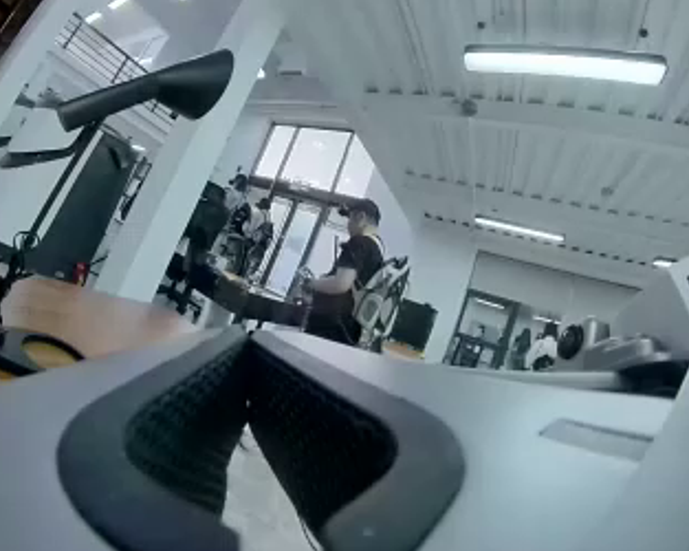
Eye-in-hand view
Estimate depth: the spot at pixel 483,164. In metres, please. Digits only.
3.896

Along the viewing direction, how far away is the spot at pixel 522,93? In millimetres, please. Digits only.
2428

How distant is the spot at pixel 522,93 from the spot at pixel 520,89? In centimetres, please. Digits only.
6.2

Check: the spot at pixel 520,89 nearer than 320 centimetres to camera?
yep

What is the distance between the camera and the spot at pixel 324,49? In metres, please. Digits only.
2.133

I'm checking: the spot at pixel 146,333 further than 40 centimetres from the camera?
yep

